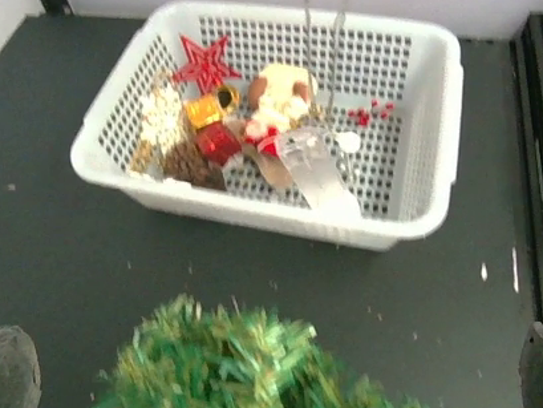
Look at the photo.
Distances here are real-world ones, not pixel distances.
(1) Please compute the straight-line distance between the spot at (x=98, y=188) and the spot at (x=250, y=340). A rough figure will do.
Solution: 43 centimetres.
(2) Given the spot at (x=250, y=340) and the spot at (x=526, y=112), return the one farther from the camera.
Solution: The spot at (x=526, y=112).
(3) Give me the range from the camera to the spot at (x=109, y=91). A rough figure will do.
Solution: 53 centimetres.
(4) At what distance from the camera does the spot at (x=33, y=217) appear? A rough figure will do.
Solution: 58 centimetres.
